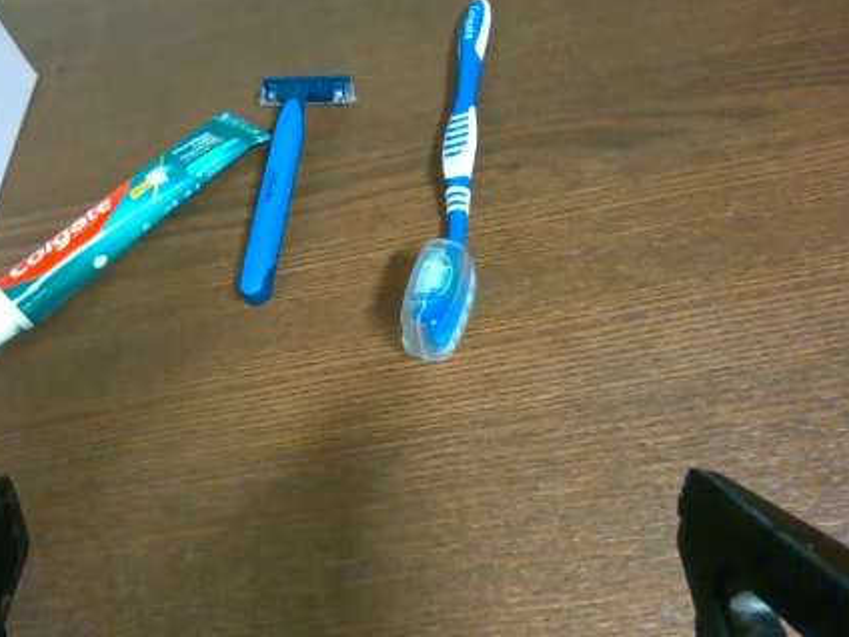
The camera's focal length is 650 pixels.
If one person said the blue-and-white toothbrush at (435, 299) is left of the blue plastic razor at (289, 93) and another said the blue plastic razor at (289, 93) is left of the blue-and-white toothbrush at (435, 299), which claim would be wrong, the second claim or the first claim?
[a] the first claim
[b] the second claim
[a] the first claim
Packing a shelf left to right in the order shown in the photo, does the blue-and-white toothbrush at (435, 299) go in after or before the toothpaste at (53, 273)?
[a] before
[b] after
[b] after
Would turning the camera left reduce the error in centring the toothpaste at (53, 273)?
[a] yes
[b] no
[a] yes
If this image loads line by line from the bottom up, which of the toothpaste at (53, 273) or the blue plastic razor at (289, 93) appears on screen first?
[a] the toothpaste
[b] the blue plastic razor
[a] the toothpaste
